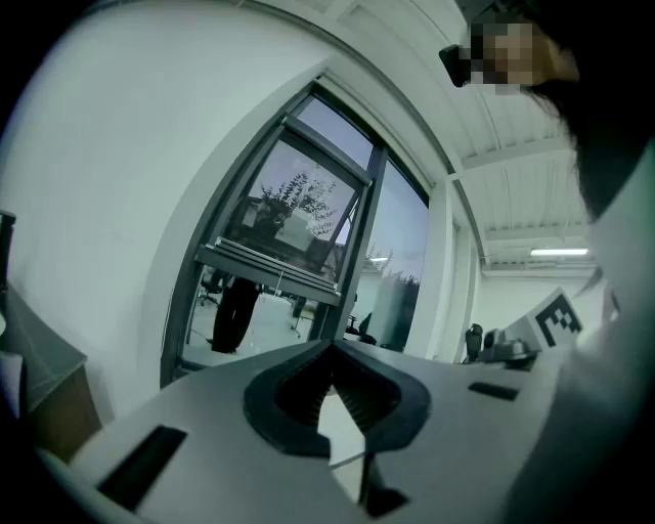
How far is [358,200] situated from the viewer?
0.988 meters

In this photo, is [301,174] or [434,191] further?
[434,191]

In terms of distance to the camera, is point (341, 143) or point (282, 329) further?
point (341, 143)

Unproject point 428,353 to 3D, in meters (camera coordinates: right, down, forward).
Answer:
(0.812, 0.762, 1.044)

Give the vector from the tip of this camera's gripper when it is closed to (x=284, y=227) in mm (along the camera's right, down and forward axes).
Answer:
(-236, -222, 623)

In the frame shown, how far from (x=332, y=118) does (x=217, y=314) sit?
64.80 inches

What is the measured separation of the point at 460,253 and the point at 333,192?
2.190 metres

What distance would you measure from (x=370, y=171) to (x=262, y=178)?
2.816 ft

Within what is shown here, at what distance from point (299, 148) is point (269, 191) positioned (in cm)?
34.5

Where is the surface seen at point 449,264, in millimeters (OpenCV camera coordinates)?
(1150, 25, 1272)

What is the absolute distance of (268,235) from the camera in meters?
0.694

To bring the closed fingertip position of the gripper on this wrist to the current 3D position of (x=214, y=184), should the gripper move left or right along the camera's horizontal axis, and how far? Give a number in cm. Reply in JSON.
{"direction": "left", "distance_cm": 44.8}

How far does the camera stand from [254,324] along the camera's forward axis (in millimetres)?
767

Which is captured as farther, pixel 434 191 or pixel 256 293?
pixel 434 191

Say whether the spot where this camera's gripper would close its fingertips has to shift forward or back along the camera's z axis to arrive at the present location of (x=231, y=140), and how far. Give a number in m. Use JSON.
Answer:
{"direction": "forward", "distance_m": 0.280}

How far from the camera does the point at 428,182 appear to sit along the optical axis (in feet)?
4.789

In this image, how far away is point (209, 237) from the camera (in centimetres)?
53.4

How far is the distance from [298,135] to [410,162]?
3.781 feet

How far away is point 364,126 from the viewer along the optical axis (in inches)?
43.71

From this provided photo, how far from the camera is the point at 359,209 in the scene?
0.977 meters

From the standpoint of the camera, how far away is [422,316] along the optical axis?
1.190 m

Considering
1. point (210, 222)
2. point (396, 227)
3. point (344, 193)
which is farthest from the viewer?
point (396, 227)

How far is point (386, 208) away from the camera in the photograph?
4.024ft

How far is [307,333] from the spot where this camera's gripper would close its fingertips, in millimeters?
928

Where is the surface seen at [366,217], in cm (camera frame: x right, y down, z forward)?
(23.4, -28.5, 95.3)

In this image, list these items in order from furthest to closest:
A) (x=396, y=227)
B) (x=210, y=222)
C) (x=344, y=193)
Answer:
1. (x=396, y=227)
2. (x=344, y=193)
3. (x=210, y=222)

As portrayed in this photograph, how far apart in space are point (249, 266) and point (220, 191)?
1.106 feet
